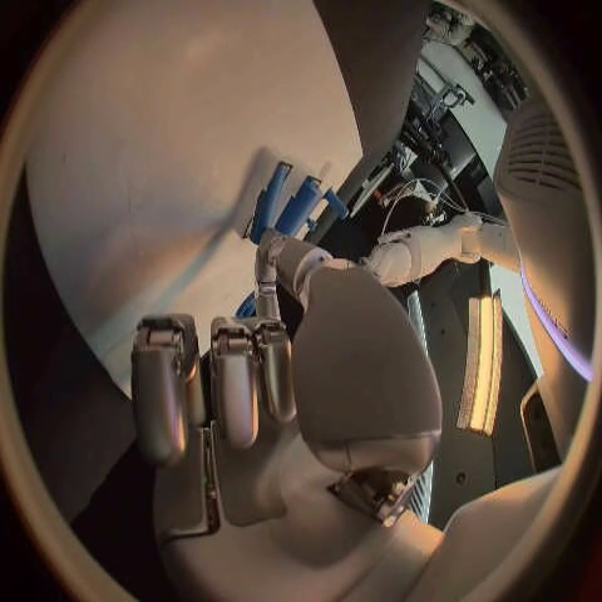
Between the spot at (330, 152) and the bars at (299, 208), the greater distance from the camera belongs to the spot at (330, 152).
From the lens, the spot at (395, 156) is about 1.052 m away.
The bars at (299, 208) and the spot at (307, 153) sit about 0.043 m from each other.
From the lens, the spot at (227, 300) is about 0.228 m away.
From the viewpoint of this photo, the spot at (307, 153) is 0.125 m away.
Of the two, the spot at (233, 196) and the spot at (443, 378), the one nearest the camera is the spot at (233, 196).
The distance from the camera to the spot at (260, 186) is 0.101 m.
